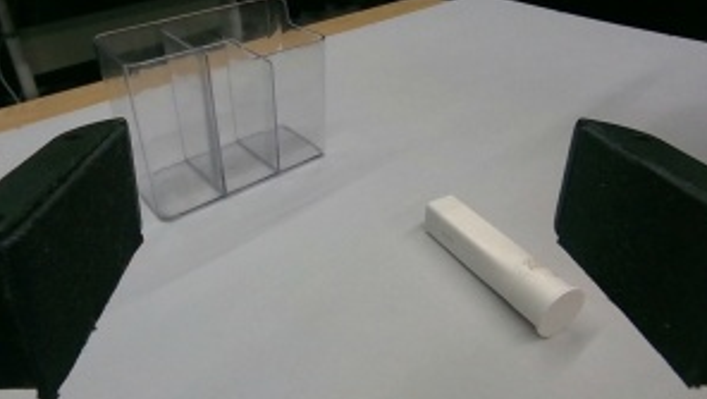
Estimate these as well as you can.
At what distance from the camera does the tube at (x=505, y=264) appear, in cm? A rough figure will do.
26 centimeters
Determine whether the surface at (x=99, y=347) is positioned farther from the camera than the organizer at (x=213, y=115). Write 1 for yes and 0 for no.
0
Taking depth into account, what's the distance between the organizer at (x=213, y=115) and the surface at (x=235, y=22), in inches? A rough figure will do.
3 inches
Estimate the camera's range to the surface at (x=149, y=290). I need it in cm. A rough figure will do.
27 centimeters
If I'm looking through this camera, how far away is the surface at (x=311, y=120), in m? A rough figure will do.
0.35 meters
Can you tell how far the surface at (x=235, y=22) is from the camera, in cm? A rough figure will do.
34 centimeters
